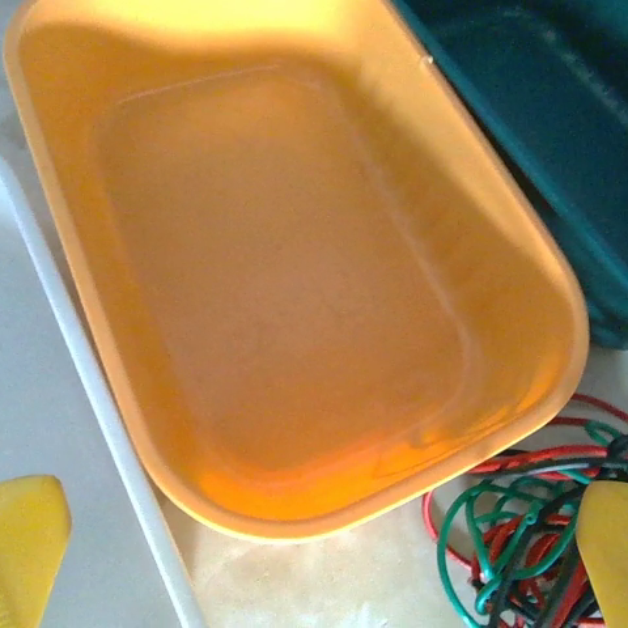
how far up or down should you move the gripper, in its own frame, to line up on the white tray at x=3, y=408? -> Down by 49 mm
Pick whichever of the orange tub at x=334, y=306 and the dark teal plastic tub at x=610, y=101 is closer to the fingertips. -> The orange tub
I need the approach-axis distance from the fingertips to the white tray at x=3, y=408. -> 96 mm
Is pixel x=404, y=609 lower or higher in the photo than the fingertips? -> Lower
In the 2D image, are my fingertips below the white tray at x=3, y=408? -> Yes
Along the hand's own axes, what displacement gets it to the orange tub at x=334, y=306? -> Right by 5 mm, down by 28 mm and forward by 148 mm
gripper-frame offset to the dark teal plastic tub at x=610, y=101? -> Right by 178 mm, up by 54 mm and forward by 275 mm
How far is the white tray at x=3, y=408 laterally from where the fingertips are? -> Left by 127 mm
